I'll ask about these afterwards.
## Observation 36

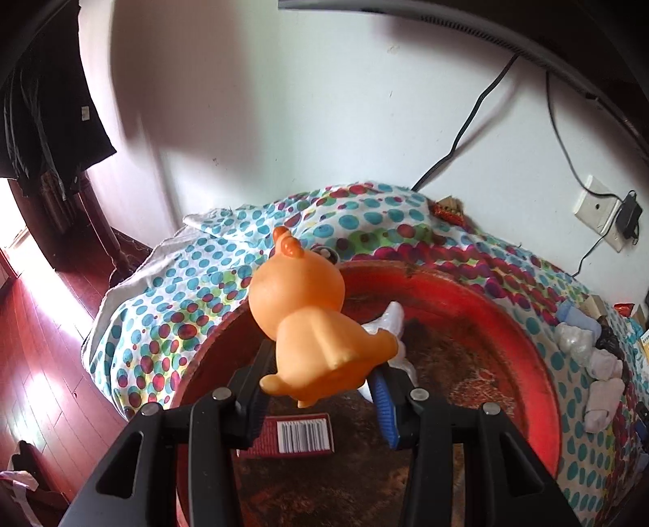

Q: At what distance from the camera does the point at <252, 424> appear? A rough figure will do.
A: ~7 cm.
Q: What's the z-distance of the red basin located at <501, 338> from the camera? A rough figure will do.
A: ~21 cm.
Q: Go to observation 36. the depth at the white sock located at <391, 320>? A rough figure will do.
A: ~19 cm.
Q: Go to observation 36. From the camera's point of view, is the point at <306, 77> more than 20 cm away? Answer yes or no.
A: Yes.
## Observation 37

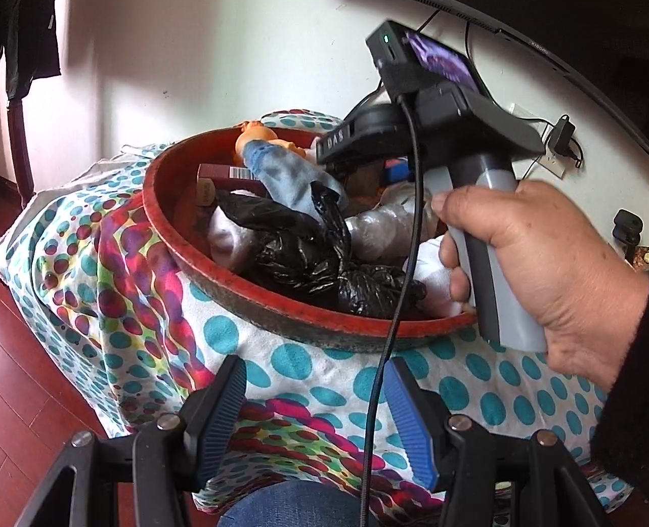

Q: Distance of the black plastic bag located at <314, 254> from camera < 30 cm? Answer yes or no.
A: Yes.
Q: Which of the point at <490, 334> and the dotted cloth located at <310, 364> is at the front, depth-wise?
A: The point at <490, 334>.
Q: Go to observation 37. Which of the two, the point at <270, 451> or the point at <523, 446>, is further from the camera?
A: The point at <270, 451>.
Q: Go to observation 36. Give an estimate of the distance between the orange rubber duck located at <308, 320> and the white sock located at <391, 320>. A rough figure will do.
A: ~12 cm.
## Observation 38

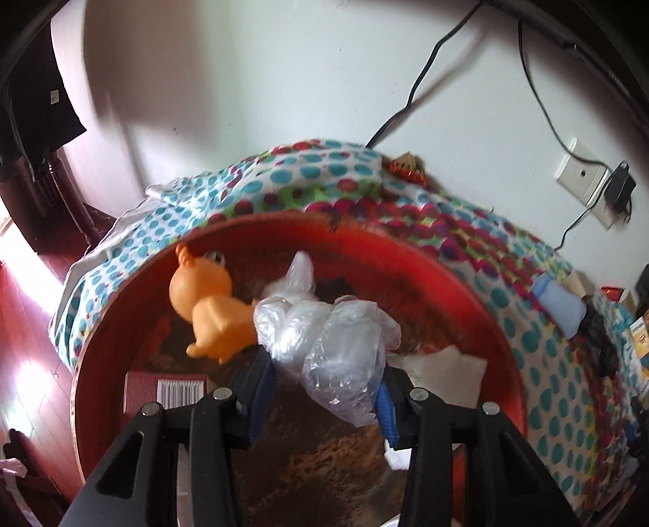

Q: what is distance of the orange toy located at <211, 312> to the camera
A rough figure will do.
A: ~14 cm.
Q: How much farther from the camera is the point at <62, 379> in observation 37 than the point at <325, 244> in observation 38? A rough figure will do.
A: 35 cm.
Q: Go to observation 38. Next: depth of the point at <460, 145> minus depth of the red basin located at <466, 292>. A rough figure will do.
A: ~11 cm.
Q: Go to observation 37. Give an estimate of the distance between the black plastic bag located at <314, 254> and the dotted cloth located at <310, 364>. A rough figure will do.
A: ~7 cm.
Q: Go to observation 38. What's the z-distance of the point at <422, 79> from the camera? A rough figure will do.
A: ~23 cm.
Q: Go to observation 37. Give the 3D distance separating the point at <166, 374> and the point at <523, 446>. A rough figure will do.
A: ~31 cm.
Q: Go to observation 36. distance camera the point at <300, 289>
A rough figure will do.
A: ~11 cm.
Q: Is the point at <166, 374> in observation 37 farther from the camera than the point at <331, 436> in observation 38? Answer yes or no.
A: Yes.
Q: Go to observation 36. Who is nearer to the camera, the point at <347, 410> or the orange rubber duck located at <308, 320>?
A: The orange rubber duck located at <308, 320>.
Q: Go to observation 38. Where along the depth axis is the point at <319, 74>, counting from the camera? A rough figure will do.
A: ~28 cm.
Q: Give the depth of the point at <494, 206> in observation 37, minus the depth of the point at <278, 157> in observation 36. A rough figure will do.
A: -33 cm.
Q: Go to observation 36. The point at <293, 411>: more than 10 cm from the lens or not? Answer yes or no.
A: Yes.
